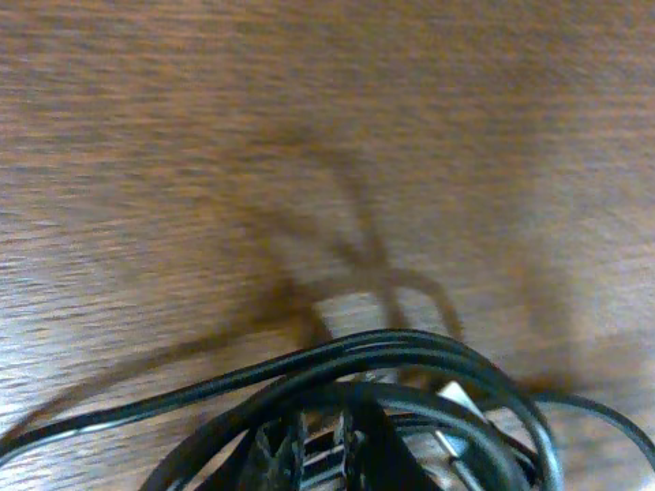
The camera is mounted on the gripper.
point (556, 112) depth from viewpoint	3.6 inches
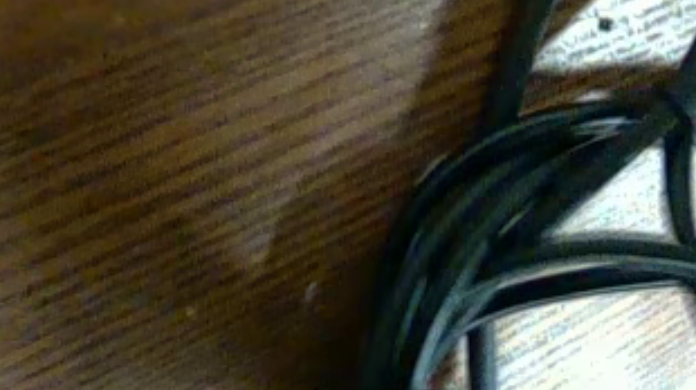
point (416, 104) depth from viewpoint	3.4 inches
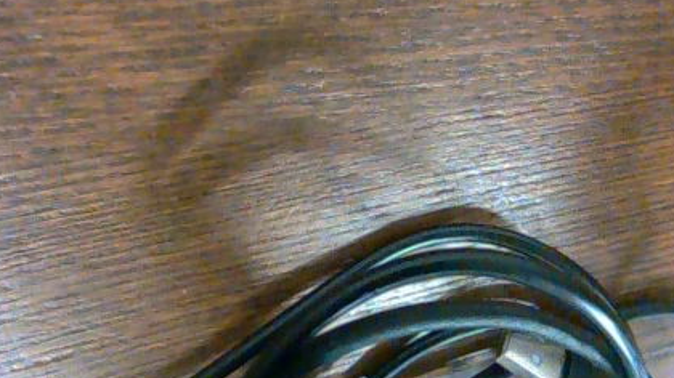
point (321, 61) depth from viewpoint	3.2 inches
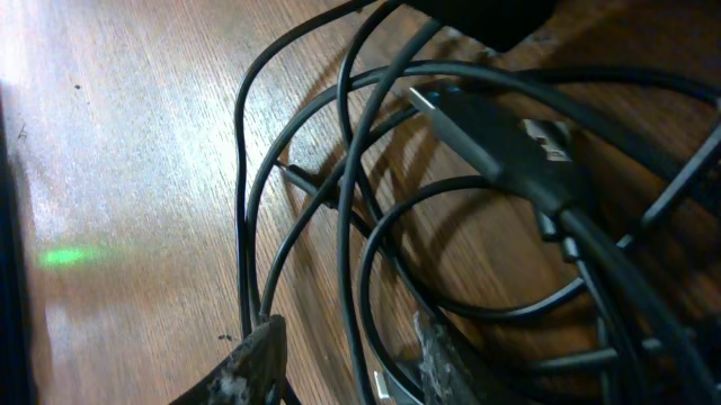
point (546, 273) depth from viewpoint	3.6 inches
